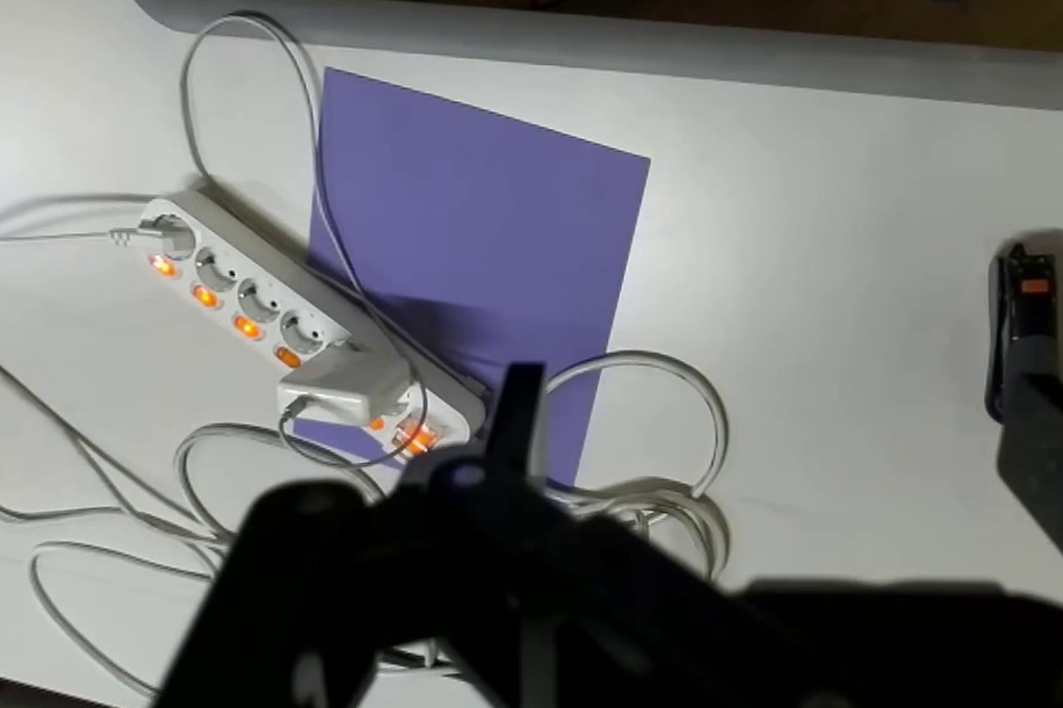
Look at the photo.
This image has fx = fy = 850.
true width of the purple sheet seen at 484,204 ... 24 centimeters.
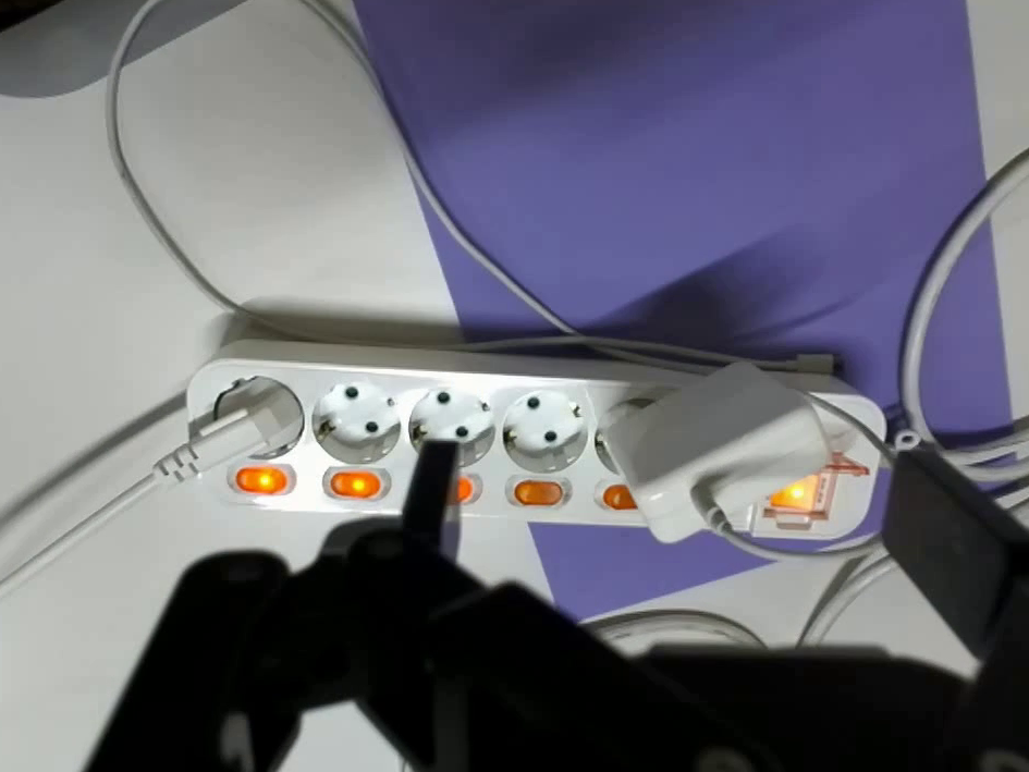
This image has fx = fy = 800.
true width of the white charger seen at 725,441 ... 7 centimeters.
